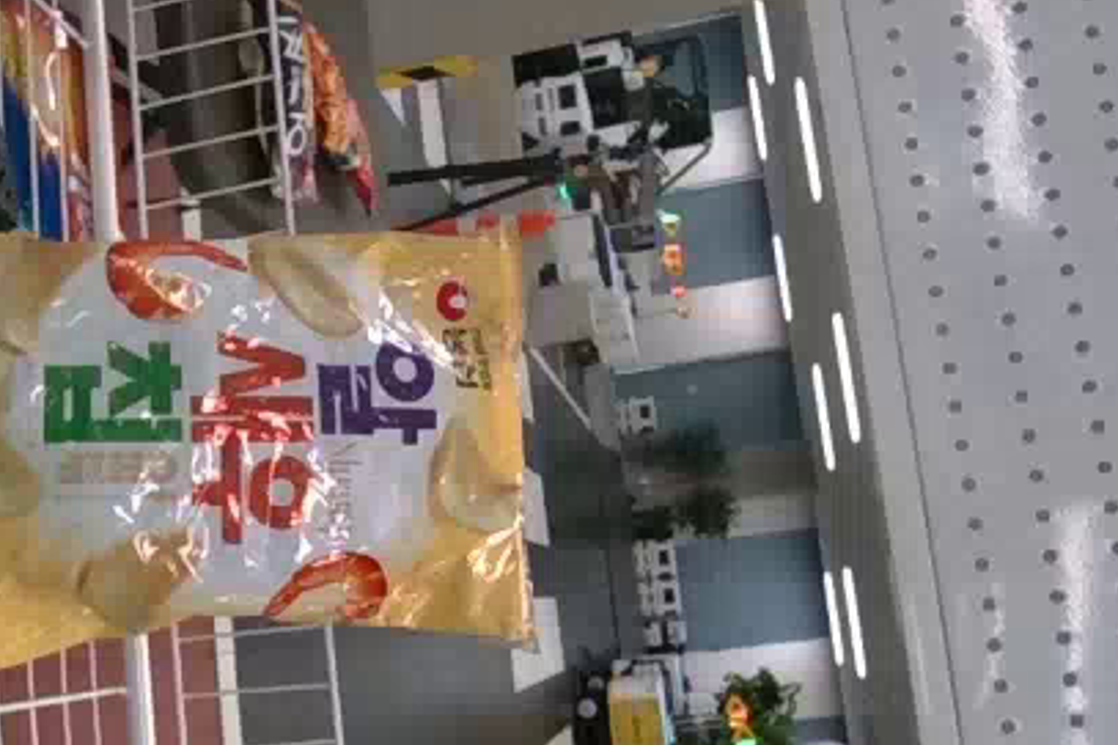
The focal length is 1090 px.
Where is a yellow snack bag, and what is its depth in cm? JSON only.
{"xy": [245, 446], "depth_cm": 41.6}
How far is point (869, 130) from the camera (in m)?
0.443
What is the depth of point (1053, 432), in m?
0.411
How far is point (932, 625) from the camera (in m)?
0.412
